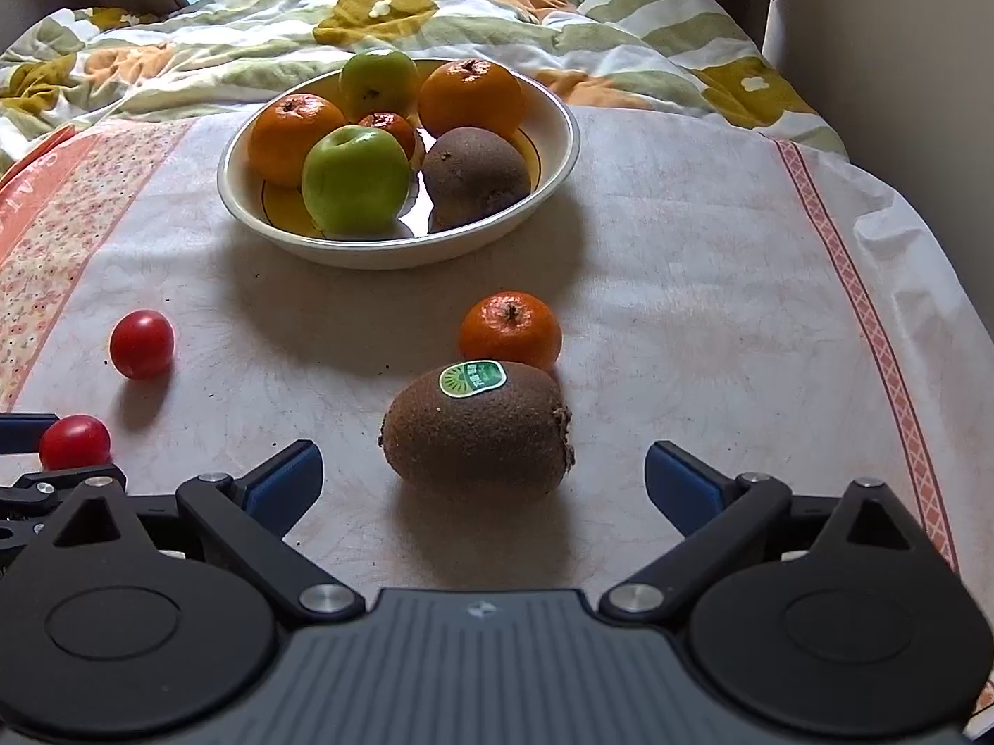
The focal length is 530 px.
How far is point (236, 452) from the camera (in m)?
0.189
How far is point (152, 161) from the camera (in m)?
0.328
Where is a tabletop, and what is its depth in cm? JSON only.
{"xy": [719, 282], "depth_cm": 24.4}
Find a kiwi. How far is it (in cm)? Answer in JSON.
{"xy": [477, 431], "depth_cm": 11.1}
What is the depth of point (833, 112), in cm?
87.7
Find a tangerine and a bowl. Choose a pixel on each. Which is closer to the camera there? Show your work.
Tangerine: at (509, 330), depth ~ 19.0 cm
Bowl: at (557, 171), depth ~ 24.6 cm
Comparison: 19.0 < 24.6
Closer: tangerine
